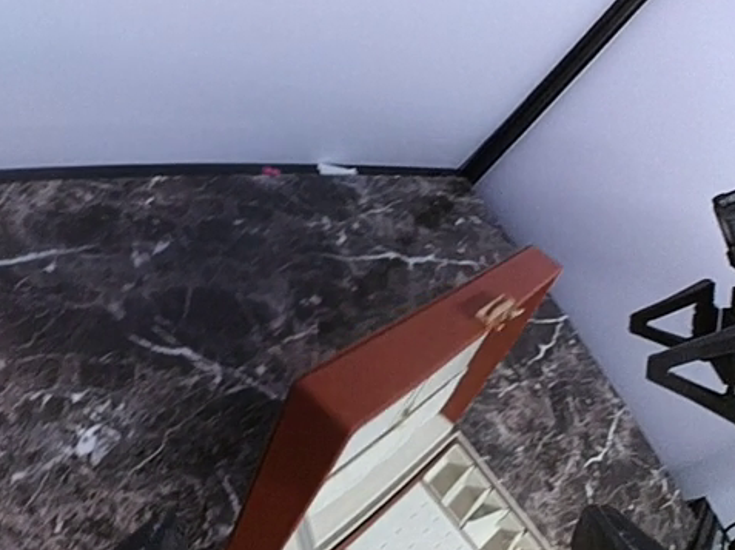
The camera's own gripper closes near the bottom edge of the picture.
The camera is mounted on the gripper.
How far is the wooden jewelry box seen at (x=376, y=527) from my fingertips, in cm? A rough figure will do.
The distance from the fingertips to the wooden jewelry box is 26 cm.
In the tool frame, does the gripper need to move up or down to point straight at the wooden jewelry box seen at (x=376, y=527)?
To aim directly at the wooden jewelry box seen at (x=376, y=527), the end effector must shift, in its own frame, down.
